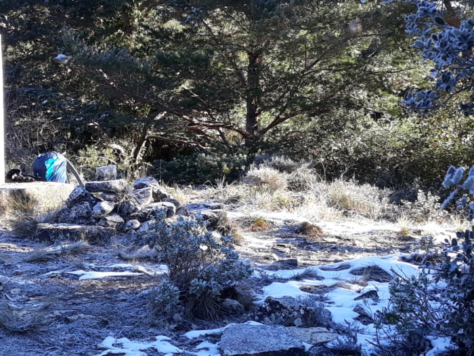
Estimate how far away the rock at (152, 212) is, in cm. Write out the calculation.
Edges: (132, 214), (175, 209)
Physical size ~ 33.2 cm
Size in the image = sqrt((175 - 132)**2 + (214 - 209)**2) = 43 px
Focal length ~ 860 px
Depth = focal length * physical size / size in the image = 860 * 33.2 / 43 = 664.0 cm
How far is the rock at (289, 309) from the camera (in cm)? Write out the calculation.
Edges: (256, 307), (331, 316)
Physical size ~ 33.9 cm
Size in the image = sqrt((331 - 256)**2 + (316 - 307)**2) = 76 px
Depth = focal length * physical size / size in the image = 860 * 33.9 / 76 = 383.6 cm
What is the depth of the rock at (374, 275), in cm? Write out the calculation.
Edges: (350, 271), (393, 278)
Physical size ~ 24.7 cm
Size in the image = sqrt((393 - 350)**2 + (278 - 271)**2) = 44 px
Depth = focal length * physical size / size in the image = 860 * 24.7 / 44 = 482.8 cm
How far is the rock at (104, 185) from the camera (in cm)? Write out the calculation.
Edges: (84, 188), (128, 185)
Physical size ~ 34.9 cm
Size in the image = sqrt((128 - 84)**2 + (188 - 185)**2) = 44 px
Depth = focal length * physical size / size in the image = 860 * 34.9 / 44 = 682.1 cm
